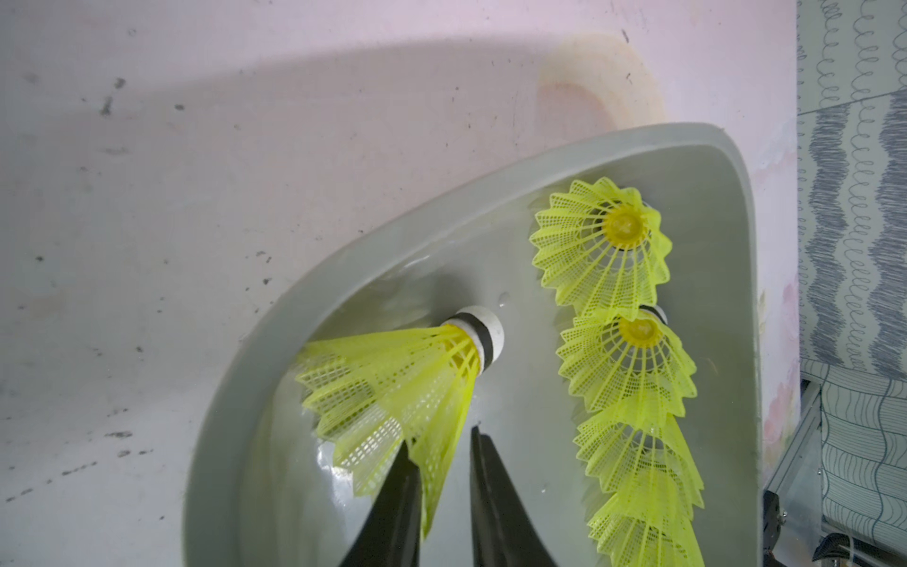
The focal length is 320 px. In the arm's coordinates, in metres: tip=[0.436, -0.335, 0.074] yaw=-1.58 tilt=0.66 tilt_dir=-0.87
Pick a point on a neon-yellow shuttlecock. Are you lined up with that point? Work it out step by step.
Neon-yellow shuttlecock: pixel (600, 241)
Where the gripper would land if it went straight down: (442, 450)
Offset right in the image ~ 0.125 m
Offset up in the image ~ 0.064 m
Image right, in the arm's axes = (cos(yaw), sin(yaw)) = (cos(-1.58), sin(-1.58)) = (-0.009, -1.000)
Image up, in the arm's axes = (-sin(yaw), cos(yaw)) = (1.000, -0.009)
Move = offset right * image right + offset up * image up = 0.125 * (-0.009, -1.000) + 0.064 * (1.000, -0.009) = (0.063, -0.126) m
New position = tip + move = (0.436, -0.335) + (0.063, -0.126) = (0.499, -0.461) m
Distance to move = sqrt(0.063**2 + (-0.126)**2) = 0.141 m
Lined up (within 0.02 m)? 0.141 >= 0.02, so no
